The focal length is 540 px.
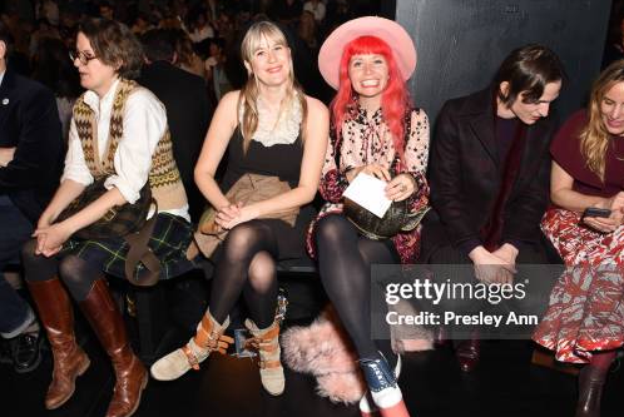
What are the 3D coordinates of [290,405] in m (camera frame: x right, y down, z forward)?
(-0.10, 0.87, 2.40)

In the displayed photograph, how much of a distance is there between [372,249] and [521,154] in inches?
34.9

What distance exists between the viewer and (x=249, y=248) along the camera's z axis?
2.23 metres

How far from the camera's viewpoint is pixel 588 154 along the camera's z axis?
252 cm

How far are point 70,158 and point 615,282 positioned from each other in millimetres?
2431

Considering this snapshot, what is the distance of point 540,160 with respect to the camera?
2.59 m

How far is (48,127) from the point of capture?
2582 millimetres

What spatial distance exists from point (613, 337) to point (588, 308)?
0.47 feet

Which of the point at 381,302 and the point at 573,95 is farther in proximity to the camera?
the point at 573,95

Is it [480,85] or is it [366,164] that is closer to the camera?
[366,164]

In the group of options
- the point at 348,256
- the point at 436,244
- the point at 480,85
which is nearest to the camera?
the point at 348,256

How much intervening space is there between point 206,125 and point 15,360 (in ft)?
5.18

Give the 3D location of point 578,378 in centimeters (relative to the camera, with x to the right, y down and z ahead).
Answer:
(122, 78, 250)

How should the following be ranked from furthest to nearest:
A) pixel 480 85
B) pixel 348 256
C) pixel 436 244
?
pixel 480 85 > pixel 436 244 > pixel 348 256

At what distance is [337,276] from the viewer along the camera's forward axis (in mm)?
2165

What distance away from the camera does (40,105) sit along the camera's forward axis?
256 cm

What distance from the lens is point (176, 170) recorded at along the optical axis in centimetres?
257

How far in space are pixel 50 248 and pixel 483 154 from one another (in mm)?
1962

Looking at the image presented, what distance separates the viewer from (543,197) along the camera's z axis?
103 inches

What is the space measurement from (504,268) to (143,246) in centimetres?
159

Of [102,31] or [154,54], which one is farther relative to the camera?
[154,54]

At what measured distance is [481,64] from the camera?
3.01 meters

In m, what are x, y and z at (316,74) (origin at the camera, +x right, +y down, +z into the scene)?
(0.03, -0.87, 3.56)
